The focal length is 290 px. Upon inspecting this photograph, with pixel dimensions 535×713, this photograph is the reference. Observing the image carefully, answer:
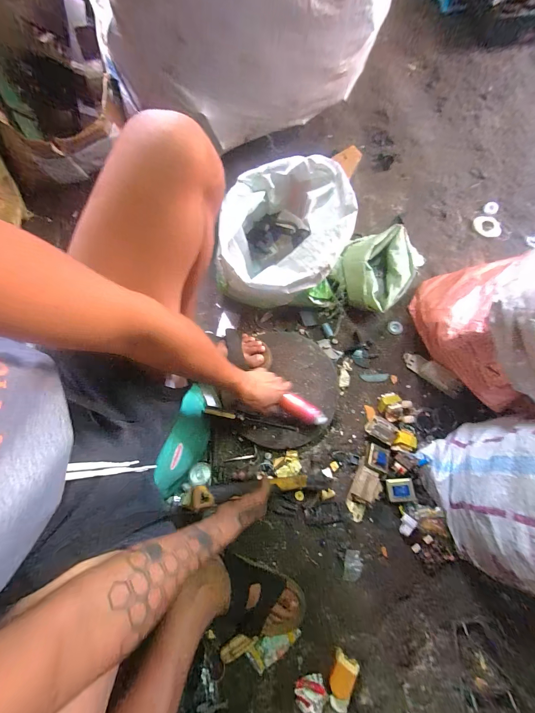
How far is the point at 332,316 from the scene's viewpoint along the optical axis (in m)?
0.704

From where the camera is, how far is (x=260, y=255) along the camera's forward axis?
725 millimetres

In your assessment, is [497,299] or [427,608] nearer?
[497,299]

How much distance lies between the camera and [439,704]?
505 mm

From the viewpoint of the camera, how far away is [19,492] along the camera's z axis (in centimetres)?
23.3

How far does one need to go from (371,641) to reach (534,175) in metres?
1.199

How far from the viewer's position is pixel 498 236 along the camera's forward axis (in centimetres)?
75.9

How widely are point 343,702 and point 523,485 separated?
50.1cm

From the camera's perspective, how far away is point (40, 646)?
0.222m

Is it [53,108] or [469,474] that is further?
[53,108]

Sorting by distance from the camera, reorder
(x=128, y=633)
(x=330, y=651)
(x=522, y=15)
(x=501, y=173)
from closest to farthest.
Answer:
(x=128, y=633) → (x=330, y=651) → (x=501, y=173) → (x=522, y=15)

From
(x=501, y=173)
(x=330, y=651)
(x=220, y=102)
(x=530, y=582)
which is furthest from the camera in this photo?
(x=501, y=173)

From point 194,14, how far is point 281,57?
173 millimetres

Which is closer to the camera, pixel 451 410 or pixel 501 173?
pixel 451 410

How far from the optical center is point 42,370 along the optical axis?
0.874 feet

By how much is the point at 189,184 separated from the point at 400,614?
2.628 feet

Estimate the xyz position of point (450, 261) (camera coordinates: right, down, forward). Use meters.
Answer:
(0.476, -0.248, 0.744)

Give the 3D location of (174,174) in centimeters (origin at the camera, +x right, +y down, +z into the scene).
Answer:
(-9.5, -18.5, 29.2)

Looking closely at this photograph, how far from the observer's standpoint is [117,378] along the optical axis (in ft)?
1.173

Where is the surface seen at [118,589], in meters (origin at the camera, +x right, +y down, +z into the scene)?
(-0.150, 0.236, 0.289)

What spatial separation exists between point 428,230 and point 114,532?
916mm

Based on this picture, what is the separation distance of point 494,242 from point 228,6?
776 millimetres

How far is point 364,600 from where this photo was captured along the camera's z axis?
557 millimetres
